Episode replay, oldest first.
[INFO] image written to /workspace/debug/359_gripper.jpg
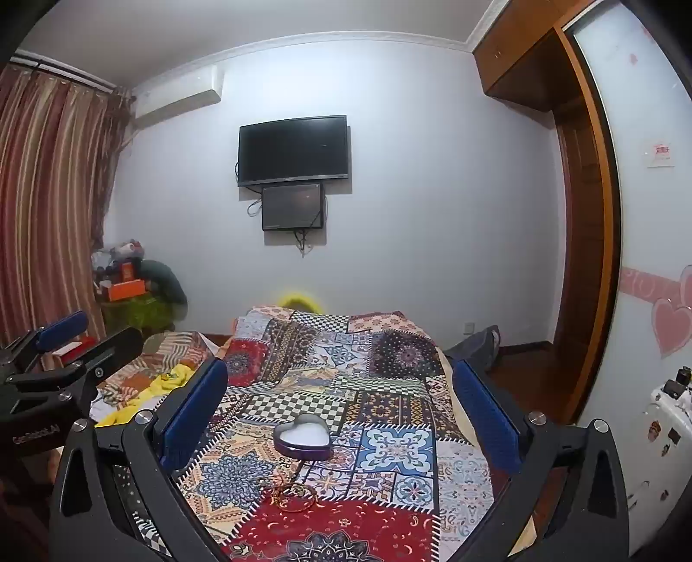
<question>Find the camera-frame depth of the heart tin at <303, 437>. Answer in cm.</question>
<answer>40 centimeters</answer>
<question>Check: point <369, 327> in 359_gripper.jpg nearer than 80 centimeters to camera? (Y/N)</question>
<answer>N</answer>
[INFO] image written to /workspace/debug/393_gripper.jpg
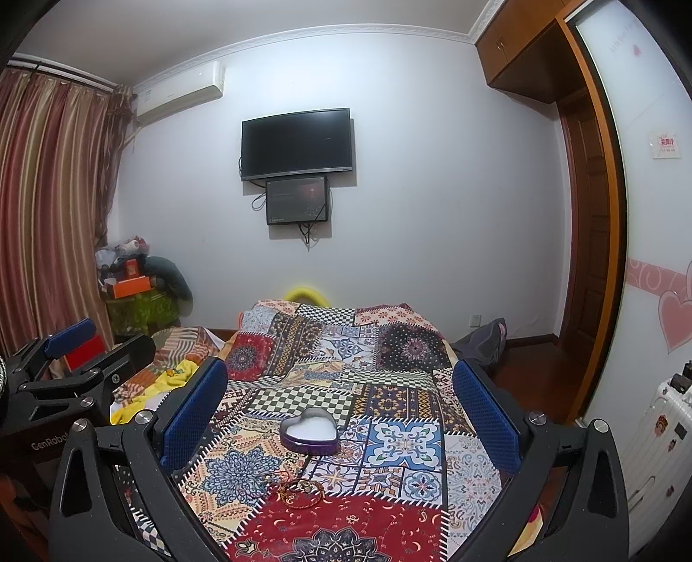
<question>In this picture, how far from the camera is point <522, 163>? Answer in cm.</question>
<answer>145 centimeters</answer>
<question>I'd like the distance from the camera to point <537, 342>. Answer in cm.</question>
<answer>173 centimeters</answer>
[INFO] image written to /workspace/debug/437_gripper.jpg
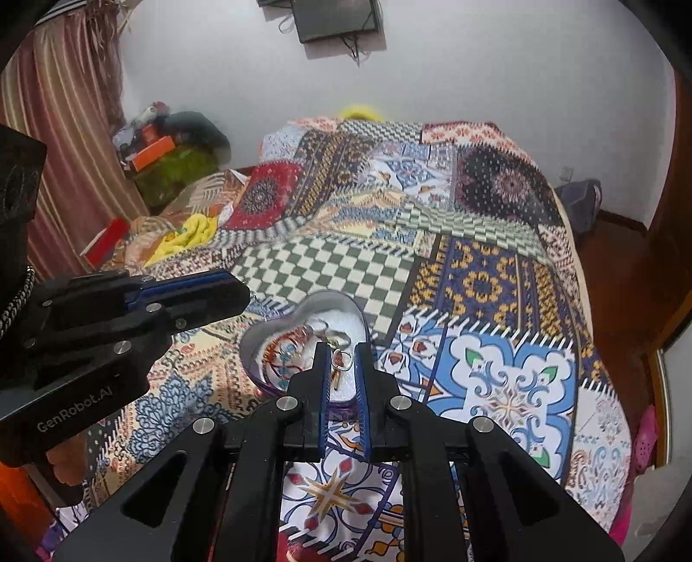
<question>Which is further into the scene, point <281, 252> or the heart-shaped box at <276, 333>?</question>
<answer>Point <281, 252></answer>
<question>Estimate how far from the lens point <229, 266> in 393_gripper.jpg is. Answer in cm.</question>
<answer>179 centimeters</answer>
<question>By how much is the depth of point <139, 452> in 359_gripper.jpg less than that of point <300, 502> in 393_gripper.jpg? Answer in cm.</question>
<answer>21 centimeters</answer>
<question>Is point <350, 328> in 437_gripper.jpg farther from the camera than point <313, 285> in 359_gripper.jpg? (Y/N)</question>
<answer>N</answer>
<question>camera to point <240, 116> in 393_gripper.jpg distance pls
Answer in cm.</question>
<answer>155 centimeters</answer>
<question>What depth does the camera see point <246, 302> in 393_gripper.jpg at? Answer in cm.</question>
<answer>184 centimeters</answer>
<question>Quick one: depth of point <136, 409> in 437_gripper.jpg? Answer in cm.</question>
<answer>19 centimeters</answer>
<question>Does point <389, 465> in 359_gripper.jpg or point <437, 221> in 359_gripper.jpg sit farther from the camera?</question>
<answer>Point <437, 221> in 359_gripper.jpg</answer>
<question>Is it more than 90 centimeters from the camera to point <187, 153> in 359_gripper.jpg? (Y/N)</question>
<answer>Y</answer>
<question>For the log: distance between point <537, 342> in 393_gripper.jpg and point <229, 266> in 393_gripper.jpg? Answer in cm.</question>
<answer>250 centimeters</answer>
